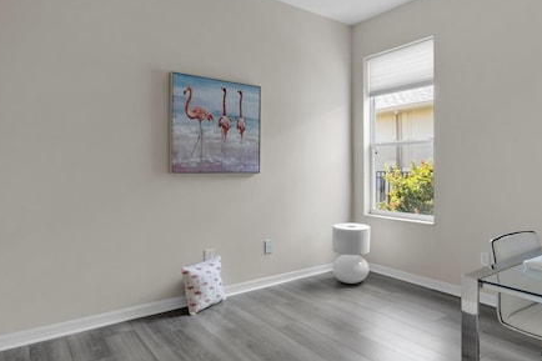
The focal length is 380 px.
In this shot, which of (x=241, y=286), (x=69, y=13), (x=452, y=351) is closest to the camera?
(x=452, y=351)

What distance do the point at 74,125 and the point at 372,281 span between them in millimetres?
2874

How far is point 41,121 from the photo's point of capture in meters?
2.71

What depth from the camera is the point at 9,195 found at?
2.64 meters

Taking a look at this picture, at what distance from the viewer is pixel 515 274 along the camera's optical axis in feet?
4.47

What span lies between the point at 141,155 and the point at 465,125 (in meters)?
2.68

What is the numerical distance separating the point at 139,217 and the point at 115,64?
3.80 feet

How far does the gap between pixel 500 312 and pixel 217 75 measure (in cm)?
276

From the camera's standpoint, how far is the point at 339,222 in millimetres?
4188

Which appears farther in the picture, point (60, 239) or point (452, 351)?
point (60, 239)

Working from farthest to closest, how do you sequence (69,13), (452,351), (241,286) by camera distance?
(241,286)
(69,13)
(452,351)

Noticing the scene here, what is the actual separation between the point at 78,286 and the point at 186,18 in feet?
7.23

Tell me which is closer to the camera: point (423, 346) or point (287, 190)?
point (423, 346)

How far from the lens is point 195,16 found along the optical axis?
127 inches

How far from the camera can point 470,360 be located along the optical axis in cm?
131

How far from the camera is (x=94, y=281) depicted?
2900 mm

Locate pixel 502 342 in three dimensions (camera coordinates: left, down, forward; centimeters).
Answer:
(-147, 103, 224)

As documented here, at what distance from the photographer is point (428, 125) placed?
3.50 metres

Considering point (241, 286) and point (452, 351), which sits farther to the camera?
point (241, 286)

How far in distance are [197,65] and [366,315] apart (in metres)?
2.45

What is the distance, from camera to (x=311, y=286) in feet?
11.8

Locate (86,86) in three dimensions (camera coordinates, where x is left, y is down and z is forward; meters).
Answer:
(1.27, -0.67, 2.83)

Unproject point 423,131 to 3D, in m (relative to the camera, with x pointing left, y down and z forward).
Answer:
(-1.53, -0.48, 3.55)
